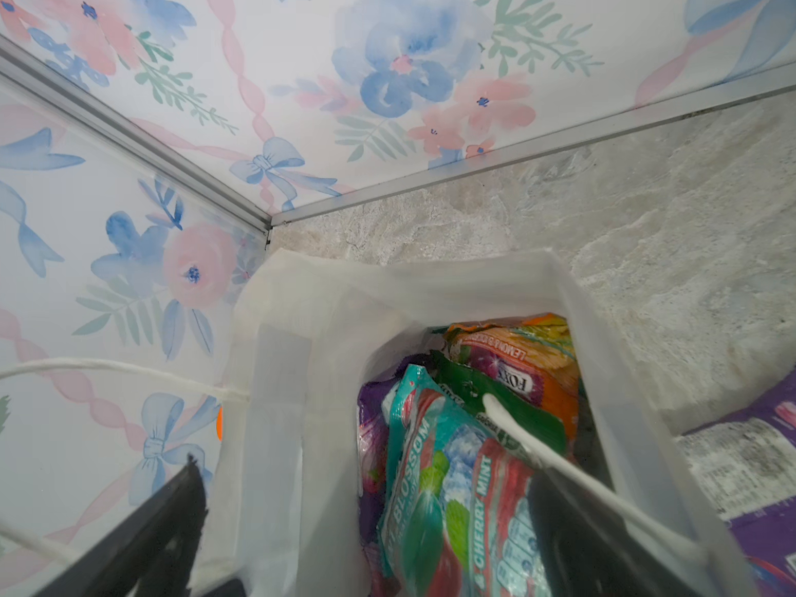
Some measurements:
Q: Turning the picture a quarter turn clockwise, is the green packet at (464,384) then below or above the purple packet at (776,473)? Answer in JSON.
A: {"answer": "above"}
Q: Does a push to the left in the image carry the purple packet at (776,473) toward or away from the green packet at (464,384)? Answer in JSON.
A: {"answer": "toward"}
